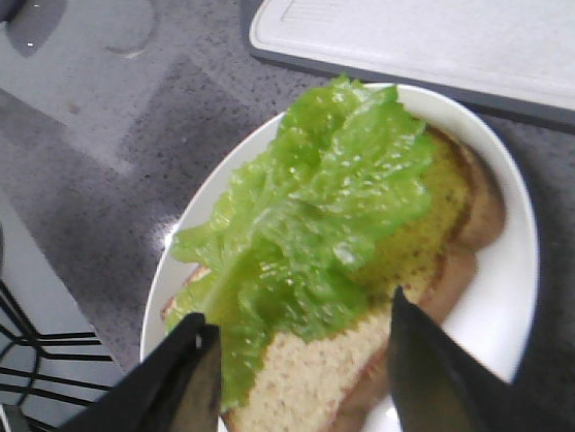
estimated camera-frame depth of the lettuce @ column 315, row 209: 18.7 centimeters.
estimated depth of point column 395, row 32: 25.6 centimeters.
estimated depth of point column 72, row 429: 7.3 centimeters.
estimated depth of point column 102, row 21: 56.4 centimeters.
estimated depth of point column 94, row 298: 33.7 centimeters.
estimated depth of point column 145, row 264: 31.9 centimeters.
